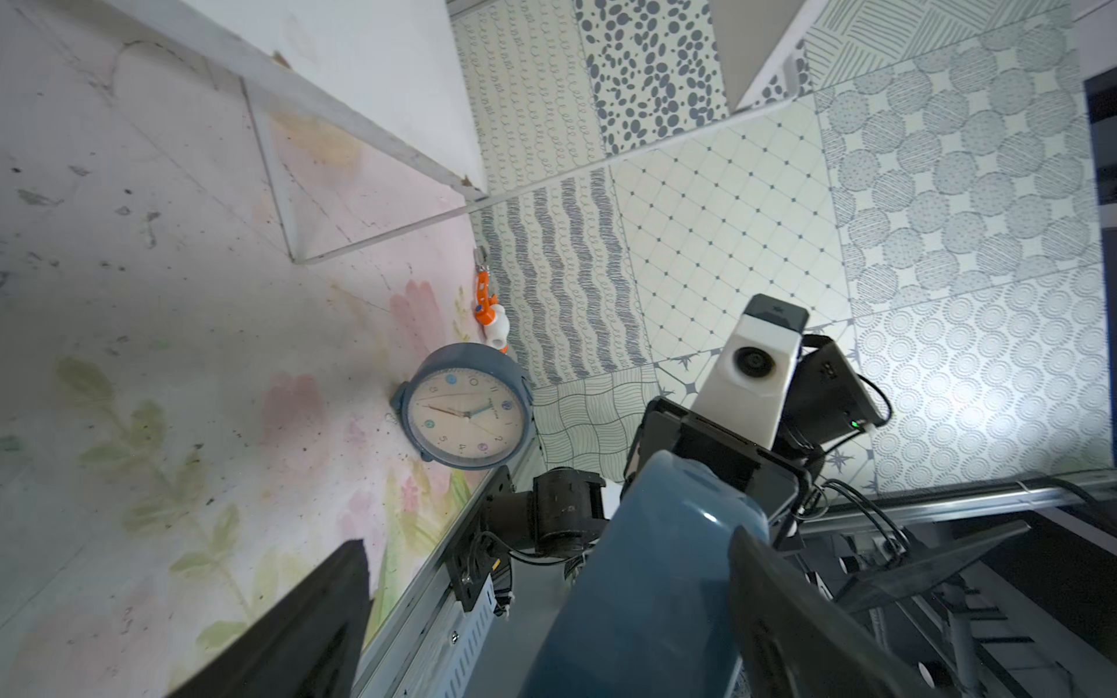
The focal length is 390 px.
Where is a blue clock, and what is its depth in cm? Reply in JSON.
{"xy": [463, 405], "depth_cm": 38.0}
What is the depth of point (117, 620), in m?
0.17
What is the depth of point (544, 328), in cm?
78.5
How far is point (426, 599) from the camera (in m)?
0.36
